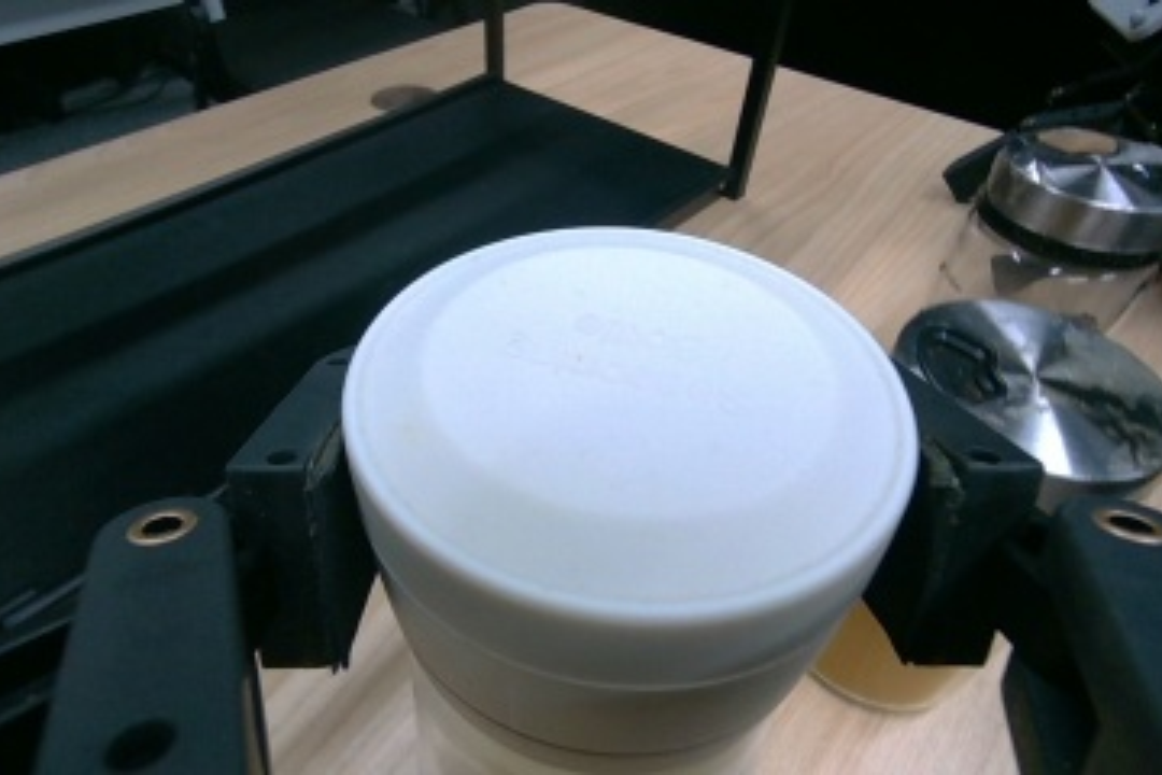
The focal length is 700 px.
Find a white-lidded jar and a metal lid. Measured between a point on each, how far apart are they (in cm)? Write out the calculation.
White-lidded jar: pixel (631, 469), depth ≈ 7.2 cm
Metal lid: pixel (1095, 195), depth ≈ 26.2 cm
Gap in the image plane ≈ 21.5 cm
Depth gap = 26.2 - 7.2 = 19.0 cm
Distance = sqrt(gap in the image plane^2 + depth gap^2) = sqrt(21.5^2 + 19.0^2) = 28.7 cm
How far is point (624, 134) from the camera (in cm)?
48.9
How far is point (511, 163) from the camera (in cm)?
45.5
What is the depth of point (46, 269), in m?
0.365
